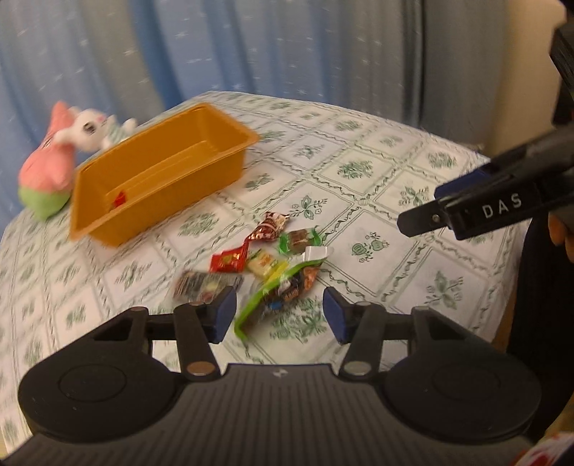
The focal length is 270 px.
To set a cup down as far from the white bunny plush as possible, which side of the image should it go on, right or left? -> Right
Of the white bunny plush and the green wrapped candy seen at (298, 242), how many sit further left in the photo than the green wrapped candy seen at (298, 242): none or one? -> One
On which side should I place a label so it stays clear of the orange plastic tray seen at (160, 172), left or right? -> Right
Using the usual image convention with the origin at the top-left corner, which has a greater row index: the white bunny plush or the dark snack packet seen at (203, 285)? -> The dark snack packet
